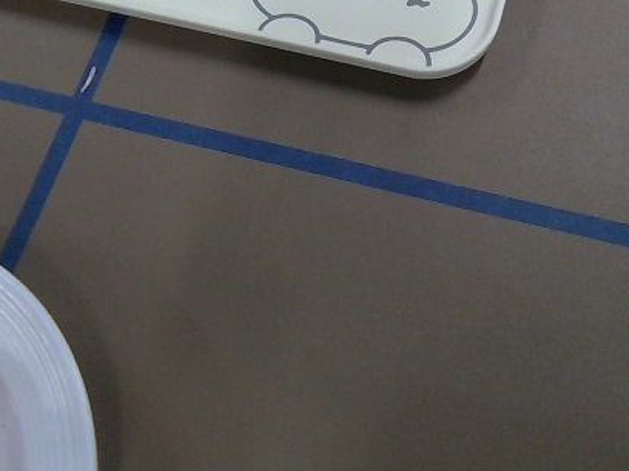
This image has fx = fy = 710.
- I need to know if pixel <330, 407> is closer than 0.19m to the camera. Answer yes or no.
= No.
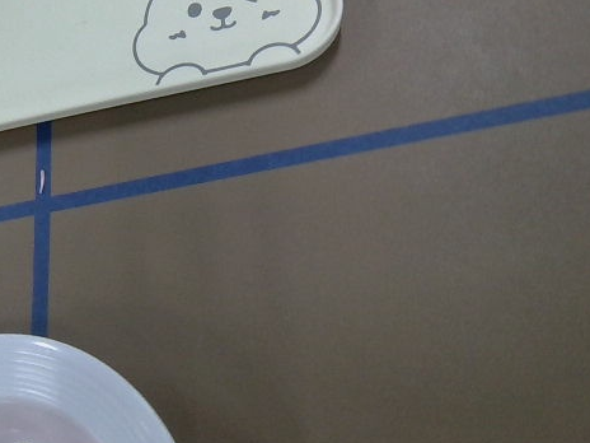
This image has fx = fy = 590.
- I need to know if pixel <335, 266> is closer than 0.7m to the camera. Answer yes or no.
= Yes.
